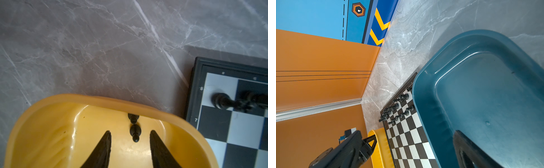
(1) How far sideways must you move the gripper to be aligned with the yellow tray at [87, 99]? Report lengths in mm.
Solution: left 32
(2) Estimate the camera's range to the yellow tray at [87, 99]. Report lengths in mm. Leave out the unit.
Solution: 70
